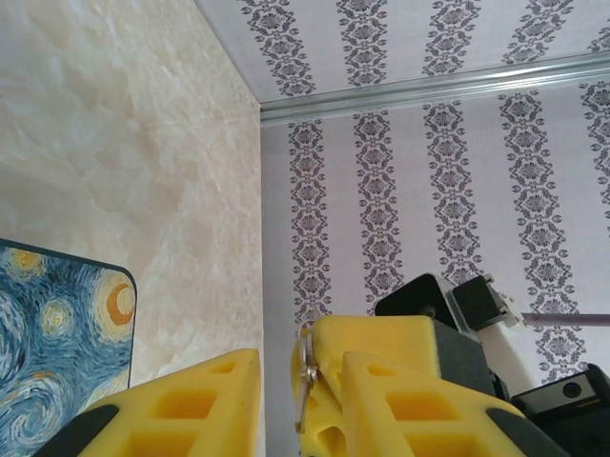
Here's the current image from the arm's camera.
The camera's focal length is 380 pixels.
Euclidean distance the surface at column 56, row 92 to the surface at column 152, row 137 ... 4.2 in
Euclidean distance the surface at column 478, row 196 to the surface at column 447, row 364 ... 24.9 in
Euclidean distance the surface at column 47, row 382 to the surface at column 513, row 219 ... 27.4 in
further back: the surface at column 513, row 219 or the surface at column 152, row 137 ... the surface at column 513, row 219
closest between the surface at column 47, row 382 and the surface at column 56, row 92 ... the surface at column 47, row 382
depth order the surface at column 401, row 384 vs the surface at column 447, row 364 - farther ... the surface at column 447, row 364
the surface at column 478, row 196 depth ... 26.3 in
